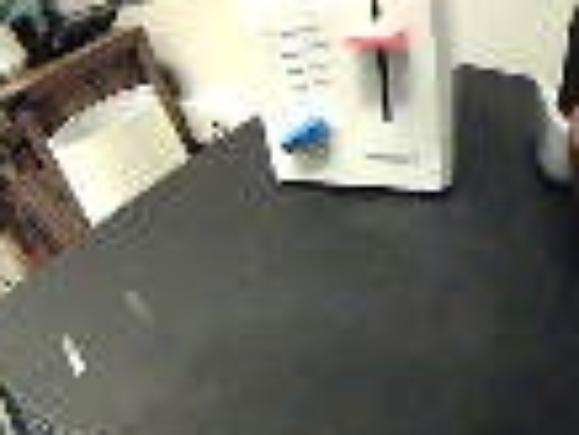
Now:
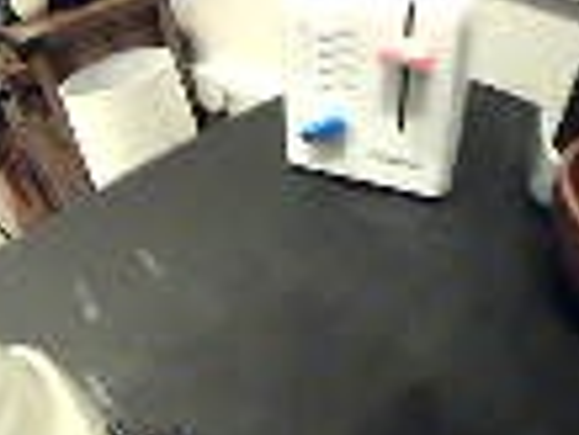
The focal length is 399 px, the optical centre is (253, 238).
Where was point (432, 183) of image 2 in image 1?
[434, 175]
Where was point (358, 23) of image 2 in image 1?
[321, 13]
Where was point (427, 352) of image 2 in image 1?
[454, 363]
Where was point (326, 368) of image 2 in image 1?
[340, 396]
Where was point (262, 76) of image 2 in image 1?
[251, 103]
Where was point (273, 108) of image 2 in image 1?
[254, 126]
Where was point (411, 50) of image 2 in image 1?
[381, 30]
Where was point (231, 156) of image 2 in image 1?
[215, 180]
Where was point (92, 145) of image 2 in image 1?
[89, 193]
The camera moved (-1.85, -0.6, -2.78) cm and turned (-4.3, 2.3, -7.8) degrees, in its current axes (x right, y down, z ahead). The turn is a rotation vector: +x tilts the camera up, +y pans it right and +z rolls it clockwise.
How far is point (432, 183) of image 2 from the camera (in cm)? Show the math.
Match in image 1: (434, 175)
Lens distortion: too large to triangulate
Depth ≈ 32.7 cm
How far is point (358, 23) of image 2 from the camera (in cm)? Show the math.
Match in image 1: (321, 13)
Lens distortion: too large to triangulate
Depth ≈ 27.0 cm
